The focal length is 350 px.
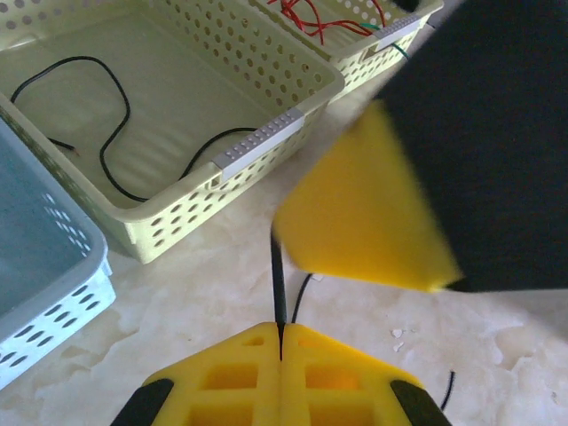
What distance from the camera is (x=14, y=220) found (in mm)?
245

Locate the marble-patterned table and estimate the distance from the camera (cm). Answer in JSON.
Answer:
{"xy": [177, 302], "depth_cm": 24.5}

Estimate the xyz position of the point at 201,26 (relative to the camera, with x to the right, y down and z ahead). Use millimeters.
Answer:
(-77, -192, 351)

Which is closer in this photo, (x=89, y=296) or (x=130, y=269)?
(x=89, y=296)

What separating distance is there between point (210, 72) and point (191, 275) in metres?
0.23

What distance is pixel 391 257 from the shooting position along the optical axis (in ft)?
0.20

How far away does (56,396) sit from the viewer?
0.20m

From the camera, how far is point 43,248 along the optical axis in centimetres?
24.1

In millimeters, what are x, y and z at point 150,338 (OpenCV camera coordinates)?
(-84, 81, 229)

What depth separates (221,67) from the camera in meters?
0.36

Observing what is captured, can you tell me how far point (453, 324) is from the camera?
0.28 m

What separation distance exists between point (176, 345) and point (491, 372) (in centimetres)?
23.4

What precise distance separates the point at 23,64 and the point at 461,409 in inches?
18.53

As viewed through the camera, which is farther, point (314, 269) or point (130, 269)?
point (130, 269)

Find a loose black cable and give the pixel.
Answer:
(277,275)

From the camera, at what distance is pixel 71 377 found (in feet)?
0.69

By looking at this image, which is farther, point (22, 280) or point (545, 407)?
point (545, 407)

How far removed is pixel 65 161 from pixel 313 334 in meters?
0.17

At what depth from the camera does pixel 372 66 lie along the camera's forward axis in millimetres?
388
